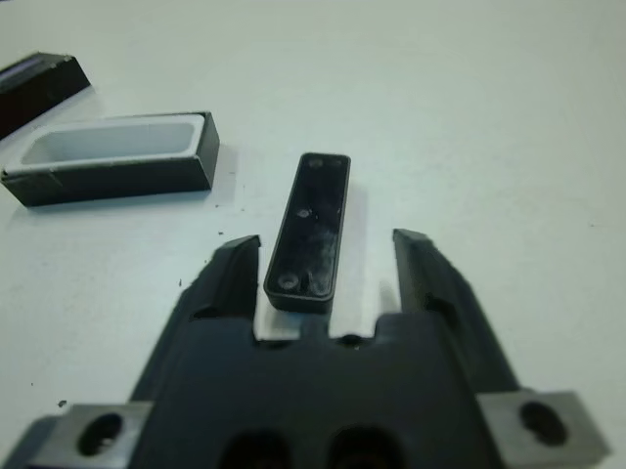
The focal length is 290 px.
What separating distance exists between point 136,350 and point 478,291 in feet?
0.486

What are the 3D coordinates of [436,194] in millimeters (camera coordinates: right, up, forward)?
(66, 33, 170)

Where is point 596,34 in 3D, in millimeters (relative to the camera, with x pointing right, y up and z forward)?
(341, 270, 341)

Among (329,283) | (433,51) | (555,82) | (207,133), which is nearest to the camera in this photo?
(329,283)

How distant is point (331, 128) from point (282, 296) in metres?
0.149

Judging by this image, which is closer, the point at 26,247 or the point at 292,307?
the point at 292,307

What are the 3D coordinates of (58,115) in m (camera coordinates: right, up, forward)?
(-0.214, 0.109, 0.228)

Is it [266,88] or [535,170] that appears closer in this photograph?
[535,170]

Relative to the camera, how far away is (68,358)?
4.47 inches

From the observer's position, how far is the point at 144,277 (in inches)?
5.35

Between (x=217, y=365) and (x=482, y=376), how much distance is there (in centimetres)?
5.4

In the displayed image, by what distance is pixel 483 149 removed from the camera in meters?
0.196

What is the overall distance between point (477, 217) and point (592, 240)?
59 mm

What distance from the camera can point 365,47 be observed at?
299 millimetres

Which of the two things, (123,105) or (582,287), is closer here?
(582,287)

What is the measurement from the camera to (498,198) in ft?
0.551

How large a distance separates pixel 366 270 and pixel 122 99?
0.834ft

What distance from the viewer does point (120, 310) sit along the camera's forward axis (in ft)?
0.414

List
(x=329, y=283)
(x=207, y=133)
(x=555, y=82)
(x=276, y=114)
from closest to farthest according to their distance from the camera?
(x=329, y=283) < (x=207, y=133) < (x=276, y=114) < (x=555, y=82)

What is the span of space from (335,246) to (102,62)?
0.343 m

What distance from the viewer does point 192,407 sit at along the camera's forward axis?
4.7 centimetres

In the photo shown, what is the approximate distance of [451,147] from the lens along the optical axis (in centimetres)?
19.7

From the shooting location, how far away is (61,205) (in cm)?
16.4
